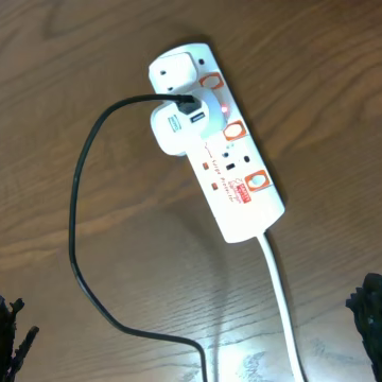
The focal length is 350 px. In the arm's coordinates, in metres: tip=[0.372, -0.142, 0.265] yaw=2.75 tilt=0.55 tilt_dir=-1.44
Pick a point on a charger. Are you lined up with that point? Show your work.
Charger: pixel (203, 115)
Where the gripper would land: (248, 235)
Gap right in the image ≈ -0.036 m
Gap up in the image ≈ 0.112 m
Image right, in the arm's axes = (cos(yaw), sin(yaw)) = (cos(2.75), sin(2.75)) = (-0.924, 0.382)
Image up, in the arm's axes = (-sin(yaw), cos(yaw)) = (-0.382, -0.924)
Move = gap right × image right + gap up × image up = -0.036 × (-0.924, 0.382) + 0.112 × (-0.382, -0.924) = (-0.010, -0.117) m
Target = tip + move = (0.372, -0.142) + (-0.010, -0.117) = (0.362, -0.259) m
Length of the move = √((-0.010)² + (-0.117)²) = 0.117 m
Lined up (within 0.02 m)? 0.117 ≥ 0.02, so no
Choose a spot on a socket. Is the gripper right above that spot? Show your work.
Socket: pixel (220, 159)
Where the gripper would land: (248, 235)
Gap right in the image ≈ -0.026 m
Gap up in the image ≈ 0.075 m
Image right, in the arm's axes = (cos(yaw), sin(yaw)) = (cos(2.75), sin(2.75)) = (-0.924, 0.382)
Image up, in the arm's axes = (-sin(yaw), cos(yaw)) = (-0.382, -0.924)
Move = gap right × image right + gap up × image up = -0.026 × (-0.924, 0.382) + 0.075 × (-0.382, -0.924) = (-0.005, -0.079) m
Target = tip + move = (0.372, -0.142) + (-0.005, -0.079) = (0.367, -0.221) m
Length of the move = √((-0.005)² + (-0.079)²) = 0.079 m
Lined up (within 0.02 m)? 0.079 ≥ 0.02, so no
